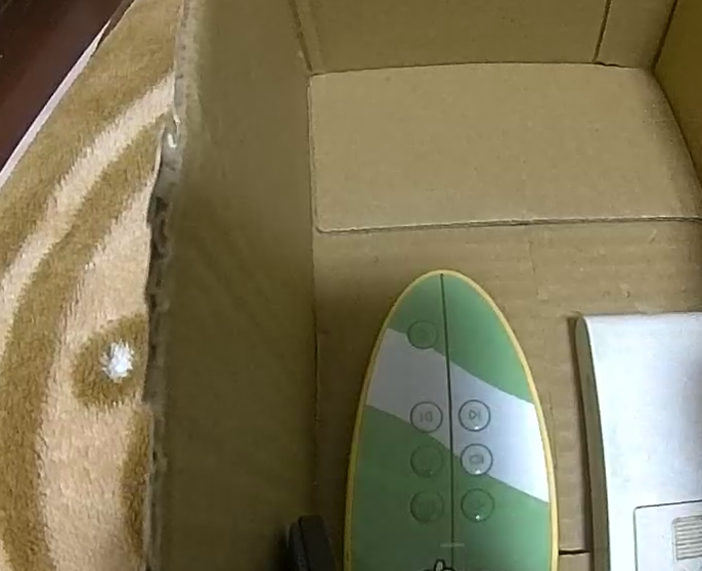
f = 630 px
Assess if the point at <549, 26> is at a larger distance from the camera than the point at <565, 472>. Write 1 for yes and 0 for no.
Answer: 1
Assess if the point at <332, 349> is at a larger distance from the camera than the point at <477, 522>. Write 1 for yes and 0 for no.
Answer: 1
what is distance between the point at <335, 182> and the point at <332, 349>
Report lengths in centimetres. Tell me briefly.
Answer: The Euclidean distance from the point at <335, 182> to the point at <332, 349> measures 5.6 cm.
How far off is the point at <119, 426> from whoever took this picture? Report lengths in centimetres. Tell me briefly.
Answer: Along the camera's viewing axis, the point at <119, 426> is 18.9 cm out.
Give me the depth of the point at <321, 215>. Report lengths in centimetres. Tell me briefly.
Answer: The distance from the camera to the point at <321, 215> is 19.7 cm.
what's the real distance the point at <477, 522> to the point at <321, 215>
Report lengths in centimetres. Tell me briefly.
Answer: The distance from the point at <477, 522> to the point at <321, 215> is 10.2 cm.
